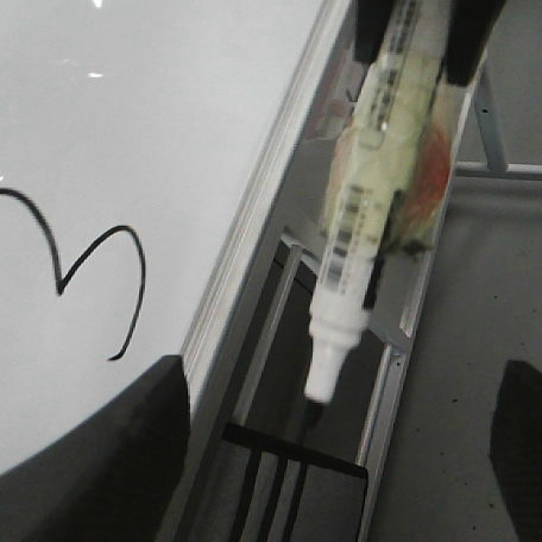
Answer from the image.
Prompt: Using clock directions with 12 straight ahead, is the whiteboard near (x=124, y=93) nearer 3 o'clock or 9 o'clock for someone in front of the camera facing it?
Response: 3 o'clock.

Prompt: Panning which way, left or right, would be sensible if you want the short thin dark stroke near (x=61, y=281) centred in the shot?
Response: Left.

